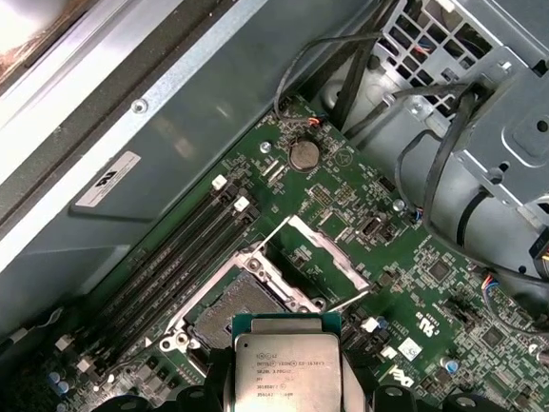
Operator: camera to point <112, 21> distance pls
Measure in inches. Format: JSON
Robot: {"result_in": 11.2}
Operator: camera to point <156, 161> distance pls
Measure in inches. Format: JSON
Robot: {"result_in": 7.0}
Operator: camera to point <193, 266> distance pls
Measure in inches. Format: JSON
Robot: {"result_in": 10.2}
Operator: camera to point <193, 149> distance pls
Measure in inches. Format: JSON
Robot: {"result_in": 8.2}
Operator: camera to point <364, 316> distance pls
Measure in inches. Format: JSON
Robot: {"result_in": 10.1}
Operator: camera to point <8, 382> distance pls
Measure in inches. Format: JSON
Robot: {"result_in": 9.9}
